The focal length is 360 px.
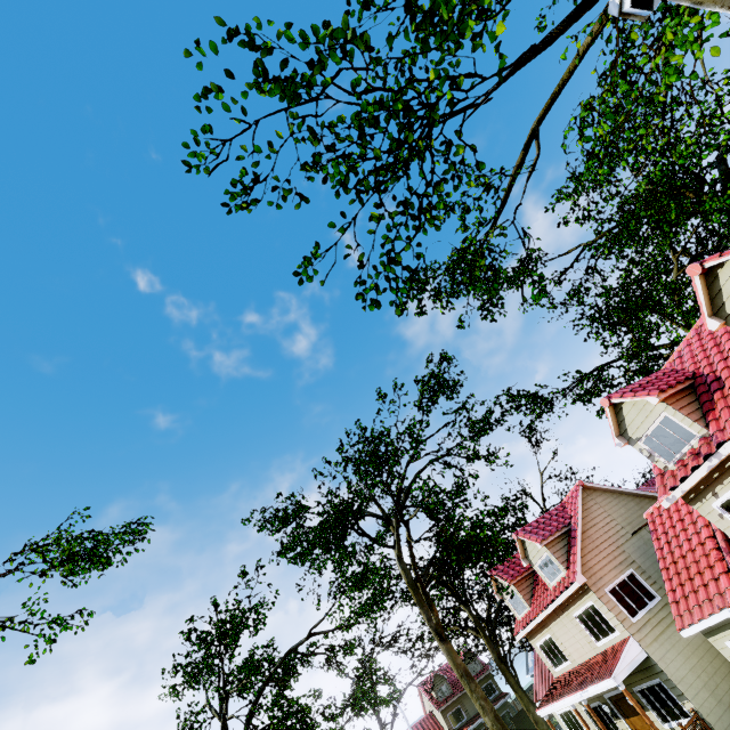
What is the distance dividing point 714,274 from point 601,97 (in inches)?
229

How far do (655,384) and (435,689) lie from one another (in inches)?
2010

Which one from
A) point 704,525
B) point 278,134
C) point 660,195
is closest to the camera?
point 278,134

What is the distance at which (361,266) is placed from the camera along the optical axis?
279 inches

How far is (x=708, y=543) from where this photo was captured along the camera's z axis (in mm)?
13000

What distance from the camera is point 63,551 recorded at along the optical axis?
18094 millimetres

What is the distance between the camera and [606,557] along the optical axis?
679 inches

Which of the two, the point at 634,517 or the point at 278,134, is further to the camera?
the point at 634,517

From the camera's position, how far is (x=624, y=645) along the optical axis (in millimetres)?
14742

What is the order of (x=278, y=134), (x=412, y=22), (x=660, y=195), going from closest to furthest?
(x=412, y=22), (x=278, y=134), (x=660, y=195)

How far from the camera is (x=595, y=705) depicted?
17.8 meters

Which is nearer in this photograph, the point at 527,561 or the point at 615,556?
the point at 615,556

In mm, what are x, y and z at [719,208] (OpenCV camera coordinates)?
(16874, -7473, 17391)

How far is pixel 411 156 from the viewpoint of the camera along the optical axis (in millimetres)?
6852

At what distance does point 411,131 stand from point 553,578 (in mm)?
20666

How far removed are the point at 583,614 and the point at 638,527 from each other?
5197 millimetres

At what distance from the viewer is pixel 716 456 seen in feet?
33.4

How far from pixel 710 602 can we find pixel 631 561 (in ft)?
16.1

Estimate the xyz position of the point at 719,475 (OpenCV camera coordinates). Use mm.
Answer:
(10355, 3218, 10672)

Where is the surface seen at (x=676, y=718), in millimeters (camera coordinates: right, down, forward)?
(12046, 13631, 14094)

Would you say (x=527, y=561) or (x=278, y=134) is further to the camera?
(x=527, y=561)

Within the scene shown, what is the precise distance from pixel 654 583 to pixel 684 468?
9116 millimetres

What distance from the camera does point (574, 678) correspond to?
17.3 meters
